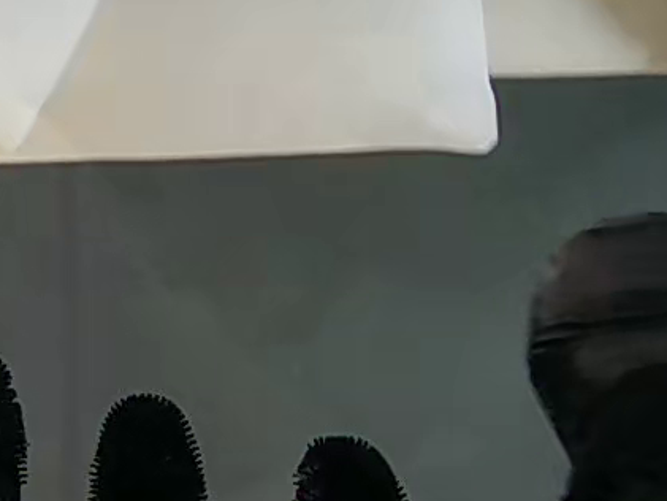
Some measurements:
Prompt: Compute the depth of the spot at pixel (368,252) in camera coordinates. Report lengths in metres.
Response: ~0.48 metres.

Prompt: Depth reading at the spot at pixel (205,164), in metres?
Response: ~0.47 metres.

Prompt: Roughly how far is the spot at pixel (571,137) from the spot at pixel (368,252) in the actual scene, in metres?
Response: ~0.13 metres.

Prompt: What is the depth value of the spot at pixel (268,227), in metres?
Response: ~0.47 metres.

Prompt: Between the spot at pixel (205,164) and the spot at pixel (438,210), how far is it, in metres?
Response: ~0.13 metres.

